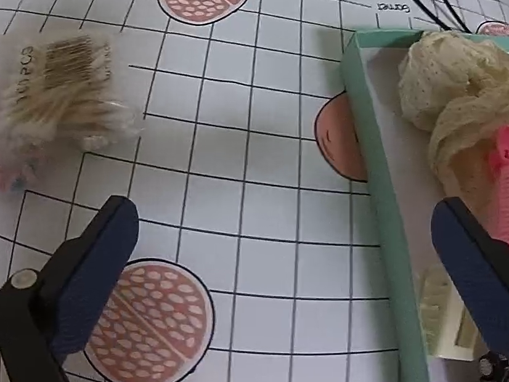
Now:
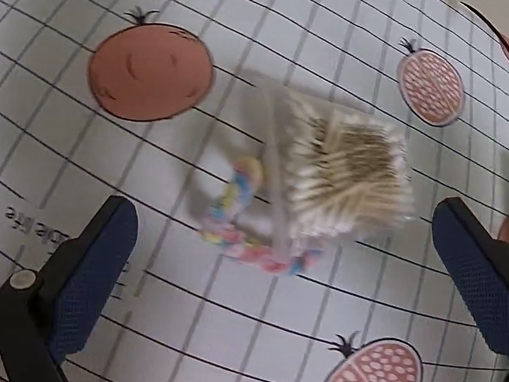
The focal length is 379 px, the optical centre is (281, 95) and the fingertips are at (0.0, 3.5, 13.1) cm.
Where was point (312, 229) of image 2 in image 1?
[16, 141]
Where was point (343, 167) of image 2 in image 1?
[42, 80]
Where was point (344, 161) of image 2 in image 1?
[45, 75]
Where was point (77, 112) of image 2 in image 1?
out of view
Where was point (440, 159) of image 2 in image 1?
[209, 55]
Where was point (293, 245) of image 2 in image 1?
[7, 159]
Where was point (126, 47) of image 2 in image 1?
out of view
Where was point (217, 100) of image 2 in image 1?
out of view
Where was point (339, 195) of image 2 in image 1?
[33, 104]
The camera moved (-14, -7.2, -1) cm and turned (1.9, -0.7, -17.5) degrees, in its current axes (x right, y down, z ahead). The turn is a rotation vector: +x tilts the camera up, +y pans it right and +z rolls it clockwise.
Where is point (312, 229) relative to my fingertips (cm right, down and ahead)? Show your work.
In image 1: (16, 141)
Lens distortion: too large to triangulate
Estimated depth ≈ 15.8 cm
Right of the camera ≈ 1.3 cm
Down from the camera ≈ 5.9 cm
Offset = (right, down, depth) - fingertips = (1.3, 5.9, 15.8) - (0.0, 3.5, 13.1) = (1.3, 2.4, 2.7) cm
Is that point where the fingertips would close? no
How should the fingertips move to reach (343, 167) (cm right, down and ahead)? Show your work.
In image 1: (42, 80)
Lens distortion: too large to triangulate
Estimated depth ≈ 17.5 cm
Right of the camera = (x - centre x) · depth / focal length = (343 - 281) · 17.5 / 379 = 2.9 cm
Down from the camera = (y - centre y) · depth / focal length = (167 - 95) · 17.5 / 379 = 3.3 cm
Offset = (right, down, depth) - fingertips = (2.9, 3.3, 17.5) - (0.0, 3.5, 13.1) = (2.9, -0.2, 4.4) cm
Is that point where the fingertips would close? no
